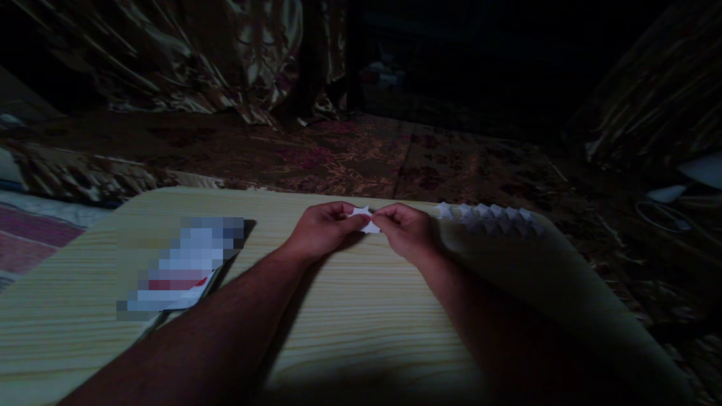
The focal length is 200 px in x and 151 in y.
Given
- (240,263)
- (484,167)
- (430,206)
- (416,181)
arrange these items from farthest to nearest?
(484,167) > (416,181) > (430,206) > (240,263)

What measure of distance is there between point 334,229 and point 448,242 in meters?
0.20

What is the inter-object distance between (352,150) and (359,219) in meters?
0.74

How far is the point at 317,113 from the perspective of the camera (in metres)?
1.15

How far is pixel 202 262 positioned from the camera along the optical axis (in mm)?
311

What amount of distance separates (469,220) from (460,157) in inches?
29.18

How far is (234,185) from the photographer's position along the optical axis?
715mm

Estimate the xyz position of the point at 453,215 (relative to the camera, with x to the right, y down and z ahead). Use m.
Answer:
(0.187, 0.033, 0.389)

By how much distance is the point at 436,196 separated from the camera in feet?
2.35

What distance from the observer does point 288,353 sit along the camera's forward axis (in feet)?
0.70

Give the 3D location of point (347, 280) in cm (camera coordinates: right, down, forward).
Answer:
(-1.8, 14.2, 27.8)

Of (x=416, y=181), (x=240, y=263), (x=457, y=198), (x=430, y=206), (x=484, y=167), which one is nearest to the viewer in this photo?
(x=240, y=263)

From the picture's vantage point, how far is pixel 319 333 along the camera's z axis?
0.23m

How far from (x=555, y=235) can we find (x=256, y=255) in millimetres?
549

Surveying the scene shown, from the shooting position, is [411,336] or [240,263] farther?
[240,263]

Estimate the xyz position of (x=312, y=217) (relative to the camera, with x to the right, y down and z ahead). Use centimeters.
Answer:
(-6.1, 2.6, 27.6)

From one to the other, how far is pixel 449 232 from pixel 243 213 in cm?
35.4

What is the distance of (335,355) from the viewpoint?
210mm

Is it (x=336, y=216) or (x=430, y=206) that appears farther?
(x=430, y=206)

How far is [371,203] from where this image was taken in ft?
1.28

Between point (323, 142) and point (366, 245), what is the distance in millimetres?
807

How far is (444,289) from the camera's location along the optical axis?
0.23 meters

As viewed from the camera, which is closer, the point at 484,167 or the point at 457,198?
the point at 457,198
